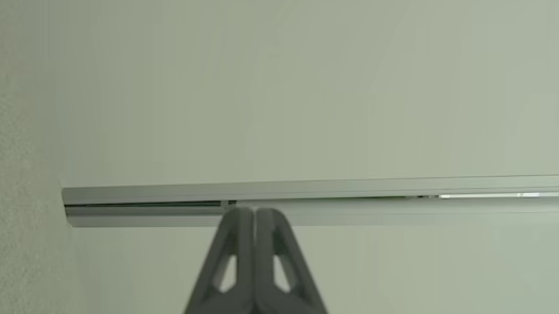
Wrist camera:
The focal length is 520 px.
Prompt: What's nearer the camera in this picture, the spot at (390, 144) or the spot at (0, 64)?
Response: Going with the spot at (0, 64).

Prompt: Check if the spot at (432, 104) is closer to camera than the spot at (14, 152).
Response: no

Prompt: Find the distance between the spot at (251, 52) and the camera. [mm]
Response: Looks like 673 millimetres.

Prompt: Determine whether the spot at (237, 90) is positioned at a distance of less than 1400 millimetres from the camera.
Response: yes

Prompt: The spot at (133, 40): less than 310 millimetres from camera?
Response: no

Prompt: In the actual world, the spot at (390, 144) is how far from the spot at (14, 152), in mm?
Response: About 517 millimetres.

